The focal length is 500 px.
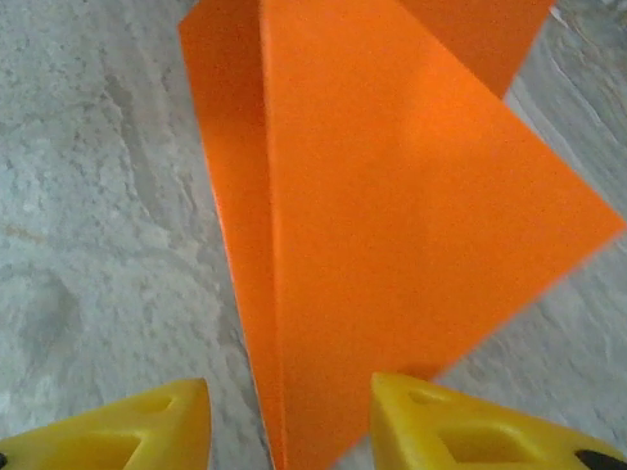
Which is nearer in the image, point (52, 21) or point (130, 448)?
point (130, 448)

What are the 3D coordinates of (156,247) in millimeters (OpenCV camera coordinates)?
(-41, 3, 129)

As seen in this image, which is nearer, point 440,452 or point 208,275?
point 440,452

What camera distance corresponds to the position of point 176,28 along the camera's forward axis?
0.468 ft

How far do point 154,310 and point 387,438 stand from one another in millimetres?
69

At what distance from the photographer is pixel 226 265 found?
0.132 metres

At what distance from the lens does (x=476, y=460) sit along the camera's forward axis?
0.076 meters

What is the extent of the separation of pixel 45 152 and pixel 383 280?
9.5cm

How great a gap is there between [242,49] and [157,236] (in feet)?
0.191

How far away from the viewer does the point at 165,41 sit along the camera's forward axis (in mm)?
141

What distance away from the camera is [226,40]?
0.141 meters

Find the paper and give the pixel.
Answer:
(387, 225)

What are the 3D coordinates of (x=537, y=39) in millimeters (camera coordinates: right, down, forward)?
(74, -65, 166)

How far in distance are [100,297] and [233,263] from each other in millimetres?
34

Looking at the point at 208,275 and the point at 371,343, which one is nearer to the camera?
the point at 371,343

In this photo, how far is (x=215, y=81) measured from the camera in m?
0.139

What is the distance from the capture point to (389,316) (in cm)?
10.5

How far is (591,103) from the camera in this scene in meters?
0.164
